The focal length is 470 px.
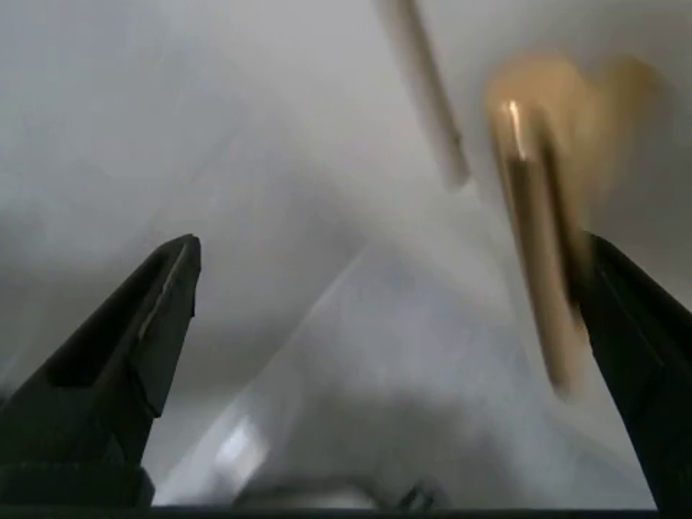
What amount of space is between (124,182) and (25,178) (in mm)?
92

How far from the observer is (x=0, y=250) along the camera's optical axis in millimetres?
474

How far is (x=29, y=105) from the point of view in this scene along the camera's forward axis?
16.50 inches

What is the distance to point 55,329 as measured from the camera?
56.7 centimetres

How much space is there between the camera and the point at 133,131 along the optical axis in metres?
0.488

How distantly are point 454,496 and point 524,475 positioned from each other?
0.100 metres

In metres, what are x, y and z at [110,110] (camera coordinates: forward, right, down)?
(0.463, -0.234, -0.148)

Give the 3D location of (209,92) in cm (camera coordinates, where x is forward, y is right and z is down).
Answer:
(51.8, -15.1, -18.5)

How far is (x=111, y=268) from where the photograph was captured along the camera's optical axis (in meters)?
0.560

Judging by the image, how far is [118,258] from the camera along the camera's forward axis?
0.557m

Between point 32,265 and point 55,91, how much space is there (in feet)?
0.632

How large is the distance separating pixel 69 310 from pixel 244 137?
29.6cm

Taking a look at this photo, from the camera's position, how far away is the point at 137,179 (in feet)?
1.702

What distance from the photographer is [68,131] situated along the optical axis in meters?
0.450

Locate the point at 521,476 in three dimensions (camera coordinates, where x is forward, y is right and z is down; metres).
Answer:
(0.610, 0.228, 0.283)

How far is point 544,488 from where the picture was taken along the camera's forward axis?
0.593m
